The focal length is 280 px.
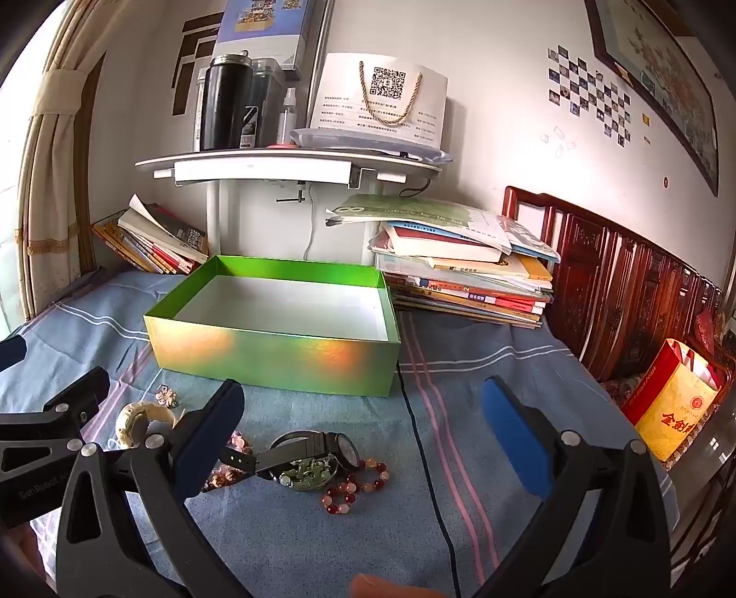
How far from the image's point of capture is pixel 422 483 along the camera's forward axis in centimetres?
19.5

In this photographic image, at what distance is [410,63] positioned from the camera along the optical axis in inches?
14.50

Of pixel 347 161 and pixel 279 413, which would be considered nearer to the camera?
pixel 279 413

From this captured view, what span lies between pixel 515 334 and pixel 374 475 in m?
0.34

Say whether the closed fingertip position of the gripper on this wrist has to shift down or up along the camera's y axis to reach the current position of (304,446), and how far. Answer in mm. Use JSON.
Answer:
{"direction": "down", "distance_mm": 72}

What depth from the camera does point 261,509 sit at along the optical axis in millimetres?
157

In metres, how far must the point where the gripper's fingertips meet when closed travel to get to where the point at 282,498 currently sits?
0.14

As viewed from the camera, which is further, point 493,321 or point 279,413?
point 493,321

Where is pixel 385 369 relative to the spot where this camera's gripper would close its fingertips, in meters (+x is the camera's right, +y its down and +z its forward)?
(0.020, 0.032, 0.141)

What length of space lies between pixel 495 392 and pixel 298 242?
23.89 inches

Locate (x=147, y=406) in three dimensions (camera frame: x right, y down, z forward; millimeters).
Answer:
(-195, 97, 186)

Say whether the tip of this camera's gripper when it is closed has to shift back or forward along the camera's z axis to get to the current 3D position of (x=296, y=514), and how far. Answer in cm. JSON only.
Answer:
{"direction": "forward", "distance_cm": 3.0}

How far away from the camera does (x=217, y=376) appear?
0.888ft

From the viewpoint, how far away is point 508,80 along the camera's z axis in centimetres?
48.0

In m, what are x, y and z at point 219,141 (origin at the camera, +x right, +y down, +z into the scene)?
(-0.208, -0.227, 0.324)

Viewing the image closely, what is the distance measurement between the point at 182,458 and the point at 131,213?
0.59 metres

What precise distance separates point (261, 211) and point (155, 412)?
20.24 inches

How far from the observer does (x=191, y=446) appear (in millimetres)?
60

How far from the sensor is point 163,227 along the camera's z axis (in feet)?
1.54

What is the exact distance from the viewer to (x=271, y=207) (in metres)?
0.60

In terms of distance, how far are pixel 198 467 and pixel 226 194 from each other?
2.143 ft

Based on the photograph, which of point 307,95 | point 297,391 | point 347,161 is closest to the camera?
point 297,391

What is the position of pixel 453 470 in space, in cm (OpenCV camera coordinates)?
(7.9, 15.0, 20.7)

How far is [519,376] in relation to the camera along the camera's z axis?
1.071ft

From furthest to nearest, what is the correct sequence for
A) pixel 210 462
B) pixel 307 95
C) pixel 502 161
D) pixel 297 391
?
pixel 502 161, pixel 307 95, pixel 297 391, pixel 210 462

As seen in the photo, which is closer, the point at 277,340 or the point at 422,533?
the point at 422,533

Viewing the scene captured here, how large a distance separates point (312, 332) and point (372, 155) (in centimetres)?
24.5
